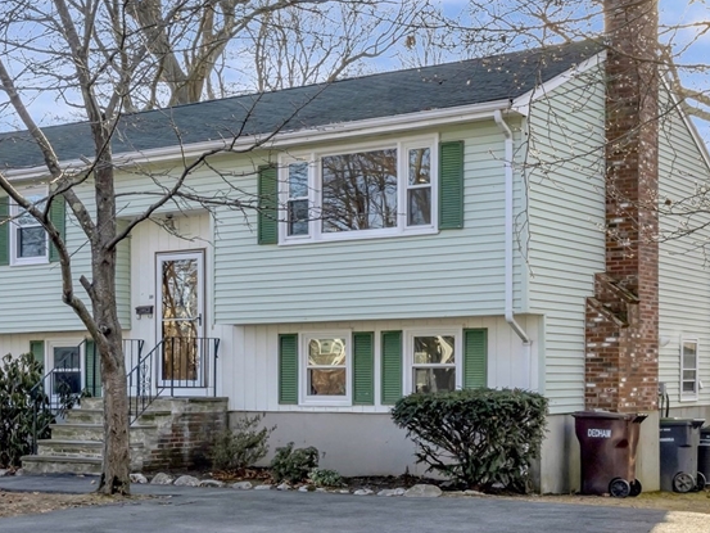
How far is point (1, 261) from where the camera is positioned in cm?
2133

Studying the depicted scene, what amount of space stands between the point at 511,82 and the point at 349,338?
4420 mm

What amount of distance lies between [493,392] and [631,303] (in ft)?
11.1

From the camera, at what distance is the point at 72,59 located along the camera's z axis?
12.8m

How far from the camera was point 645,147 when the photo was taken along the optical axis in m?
18.5

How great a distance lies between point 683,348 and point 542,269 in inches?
223

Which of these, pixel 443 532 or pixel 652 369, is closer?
pixel 443 532

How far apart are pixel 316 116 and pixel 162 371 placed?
491 centimetres

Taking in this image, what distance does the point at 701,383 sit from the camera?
72.8ft

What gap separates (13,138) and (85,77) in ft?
37.5

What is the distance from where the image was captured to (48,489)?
15.2 meters

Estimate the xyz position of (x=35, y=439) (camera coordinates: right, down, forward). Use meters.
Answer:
(-4.86, 2.63, 18.68)

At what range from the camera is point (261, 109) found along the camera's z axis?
68.1 ft

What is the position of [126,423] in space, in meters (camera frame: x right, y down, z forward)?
(-2.64, 1.81, 14.23)

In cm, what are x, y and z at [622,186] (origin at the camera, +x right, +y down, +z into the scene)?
(407, -121, 1886)

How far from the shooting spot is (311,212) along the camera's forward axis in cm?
1780

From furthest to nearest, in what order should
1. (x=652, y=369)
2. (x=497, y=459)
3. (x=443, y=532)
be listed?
(x=652, y=369), (x=497, y=459), (x=443, y=532)

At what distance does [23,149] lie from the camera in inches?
903

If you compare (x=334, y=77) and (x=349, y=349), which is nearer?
(x=334, y=77)

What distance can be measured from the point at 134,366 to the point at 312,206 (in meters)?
4.45

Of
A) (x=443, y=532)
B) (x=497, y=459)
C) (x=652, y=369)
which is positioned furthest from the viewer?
(x=652, y=369)

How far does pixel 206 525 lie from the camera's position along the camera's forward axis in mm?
11423

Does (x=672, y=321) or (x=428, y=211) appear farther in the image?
(x=672, y=321)
